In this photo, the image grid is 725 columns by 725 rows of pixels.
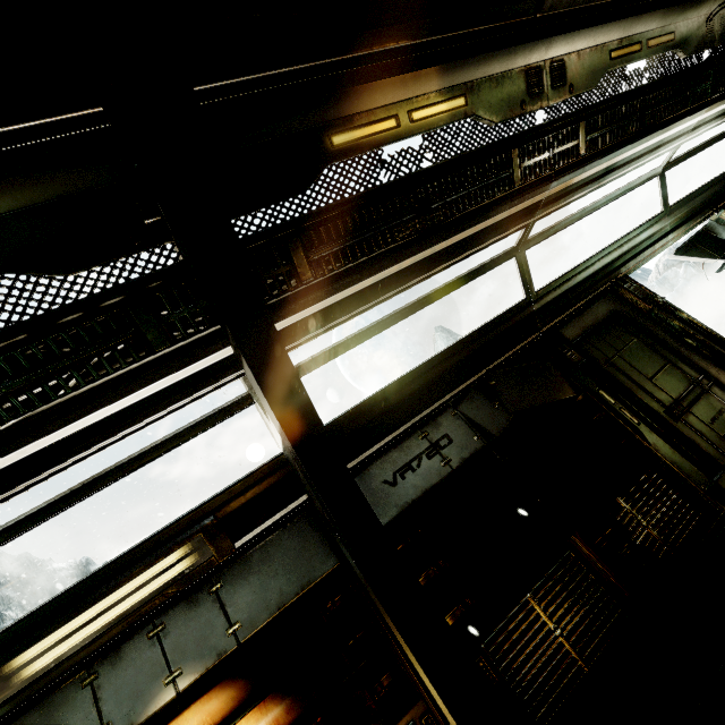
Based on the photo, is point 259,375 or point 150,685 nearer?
point 259,375

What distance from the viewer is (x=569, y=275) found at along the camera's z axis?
5.21 metres

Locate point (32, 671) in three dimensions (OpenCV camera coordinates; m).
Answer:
(-2.50, 2.34, 2.75)

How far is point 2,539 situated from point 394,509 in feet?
10.4

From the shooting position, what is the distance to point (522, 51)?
323 centimetres

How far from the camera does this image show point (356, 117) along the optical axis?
2.69m

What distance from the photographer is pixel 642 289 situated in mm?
5516

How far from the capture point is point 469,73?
3.04 m

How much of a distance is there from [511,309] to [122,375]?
4333 mm

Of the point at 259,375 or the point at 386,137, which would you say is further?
the point at 386,137

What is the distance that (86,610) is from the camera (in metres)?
2.94

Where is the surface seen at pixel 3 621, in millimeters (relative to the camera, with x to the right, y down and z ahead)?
(-26751, 19313, 27047)

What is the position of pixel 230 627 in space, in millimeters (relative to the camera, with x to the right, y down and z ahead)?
(-1146, 2297, 3148)

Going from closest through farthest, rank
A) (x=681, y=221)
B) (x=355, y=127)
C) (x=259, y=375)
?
(x=259, y=375)
(x=355, y=127)
(x=681, y=221)

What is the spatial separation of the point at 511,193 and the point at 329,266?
2140 mm

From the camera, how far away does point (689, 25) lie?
177 inches

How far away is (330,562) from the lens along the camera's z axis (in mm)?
3453

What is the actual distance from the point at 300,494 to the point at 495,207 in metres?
3.48

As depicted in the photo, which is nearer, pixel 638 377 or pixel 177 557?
pixel 177 557

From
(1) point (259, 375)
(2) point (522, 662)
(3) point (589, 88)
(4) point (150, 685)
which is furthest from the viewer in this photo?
(3) point (589, 88)

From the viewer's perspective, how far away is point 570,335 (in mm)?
5117

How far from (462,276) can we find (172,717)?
493 cm

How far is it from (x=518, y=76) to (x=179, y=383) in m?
4.00
